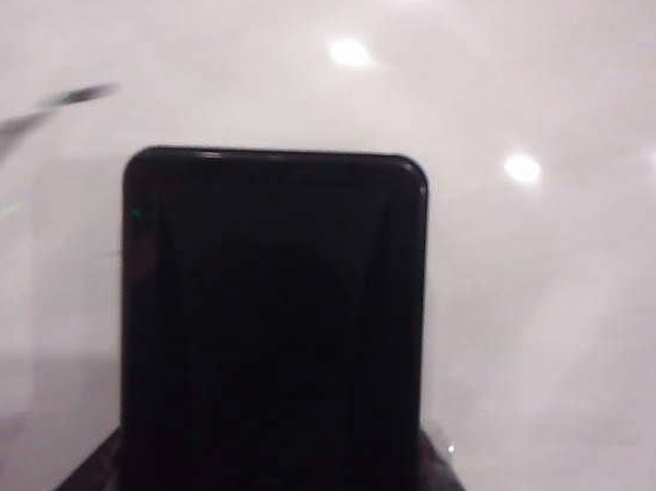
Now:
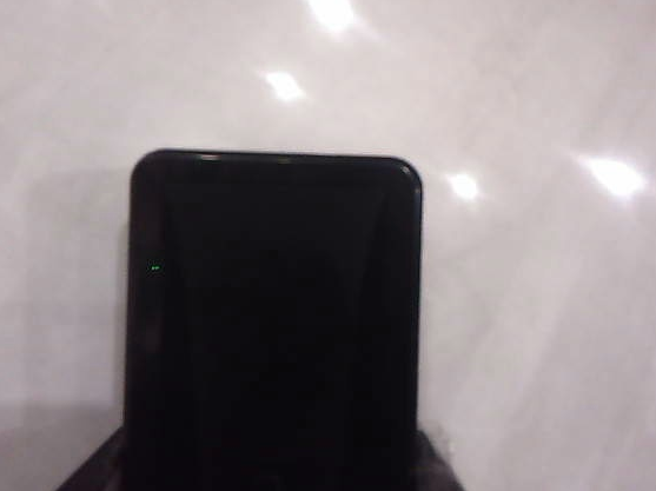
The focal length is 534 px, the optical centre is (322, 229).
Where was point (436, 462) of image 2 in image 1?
on the gripper
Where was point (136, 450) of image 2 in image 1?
on the gripper
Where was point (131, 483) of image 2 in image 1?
on the gripper
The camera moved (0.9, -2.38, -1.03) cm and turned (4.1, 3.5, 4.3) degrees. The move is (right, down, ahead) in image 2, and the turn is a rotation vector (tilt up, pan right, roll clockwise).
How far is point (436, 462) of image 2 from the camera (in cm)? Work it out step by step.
Same point in image 1: it moves with the camera, so can't triangulate
Depth by eye ≈ 8.9 cm
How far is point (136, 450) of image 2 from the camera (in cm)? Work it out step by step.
Same point in image 1: it moves with the camera, so can't triangulate
Depth by eye ≈ 9.3 cm
